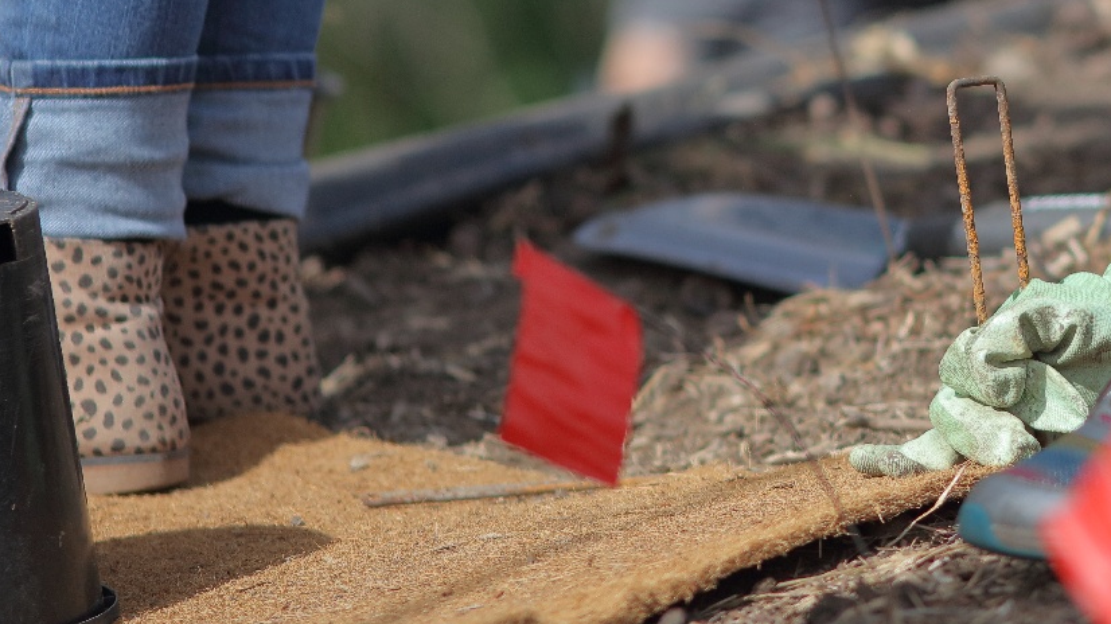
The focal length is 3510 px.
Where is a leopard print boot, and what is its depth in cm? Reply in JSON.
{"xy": [119, 365], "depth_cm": 155.9}
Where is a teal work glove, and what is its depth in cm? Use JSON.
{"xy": [1052, 351], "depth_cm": 150.0}
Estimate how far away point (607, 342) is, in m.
1.528
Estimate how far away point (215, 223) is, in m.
1.658
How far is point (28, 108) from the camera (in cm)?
156.9
